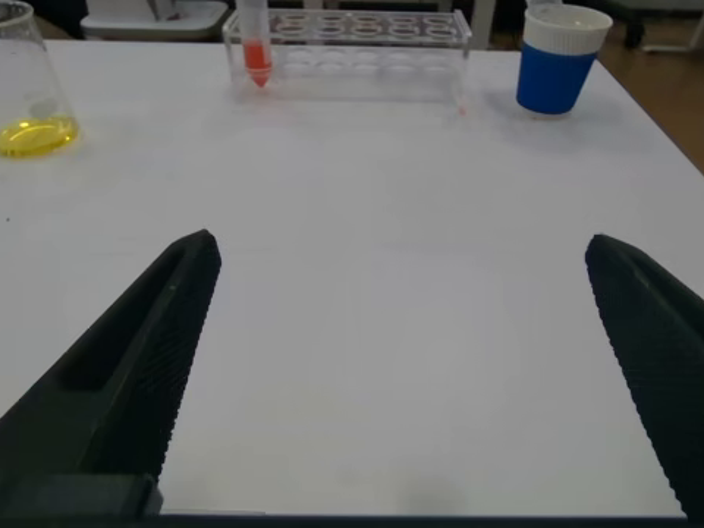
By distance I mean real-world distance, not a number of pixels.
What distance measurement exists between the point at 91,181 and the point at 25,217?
5.8 centimetres

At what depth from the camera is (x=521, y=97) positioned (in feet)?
1.616

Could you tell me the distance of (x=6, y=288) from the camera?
312 mm

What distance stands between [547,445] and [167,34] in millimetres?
2233

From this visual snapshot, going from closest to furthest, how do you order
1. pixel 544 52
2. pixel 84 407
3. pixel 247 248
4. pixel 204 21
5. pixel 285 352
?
pixel 84 407 < pixel 285 352 < pixel 247 248 < pixel 544 52 < pixel 204 21

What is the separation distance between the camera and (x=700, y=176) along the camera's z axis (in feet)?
1.318

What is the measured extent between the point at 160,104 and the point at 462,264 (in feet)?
1.213

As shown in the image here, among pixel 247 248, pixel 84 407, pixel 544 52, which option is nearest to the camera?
pixel 84 407

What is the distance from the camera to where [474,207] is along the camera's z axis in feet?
1.228

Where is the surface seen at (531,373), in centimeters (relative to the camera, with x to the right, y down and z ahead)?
(10.1, 6.1, 26.3)

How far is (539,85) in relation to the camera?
0.462 metres

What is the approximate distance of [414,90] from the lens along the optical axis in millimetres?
504

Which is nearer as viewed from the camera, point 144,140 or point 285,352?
point 285,352

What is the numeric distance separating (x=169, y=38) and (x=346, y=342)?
216.0cm

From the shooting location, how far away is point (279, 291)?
310 millimetres

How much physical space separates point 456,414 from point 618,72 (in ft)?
9.111

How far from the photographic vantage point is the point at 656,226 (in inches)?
14.00

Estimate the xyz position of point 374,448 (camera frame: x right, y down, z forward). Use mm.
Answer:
(11, 91, 233)

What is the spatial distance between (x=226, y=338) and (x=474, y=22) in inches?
68.29

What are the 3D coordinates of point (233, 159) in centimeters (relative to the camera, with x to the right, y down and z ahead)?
(-10.4, -9.3, 42.6)

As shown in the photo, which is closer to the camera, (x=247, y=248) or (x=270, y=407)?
(x=270, y=407)

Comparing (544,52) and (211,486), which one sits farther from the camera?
(544,52)

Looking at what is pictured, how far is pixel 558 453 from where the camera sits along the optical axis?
229 mm
